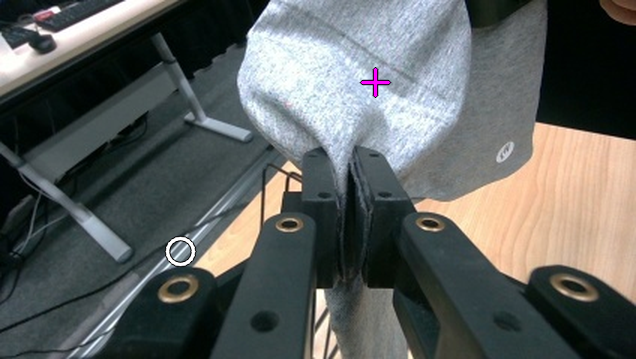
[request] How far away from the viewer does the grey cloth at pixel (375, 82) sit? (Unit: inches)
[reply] 5.9 in
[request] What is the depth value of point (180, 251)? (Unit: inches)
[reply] 51.6 in
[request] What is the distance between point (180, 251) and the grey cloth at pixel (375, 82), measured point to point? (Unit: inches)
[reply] 52.8 in
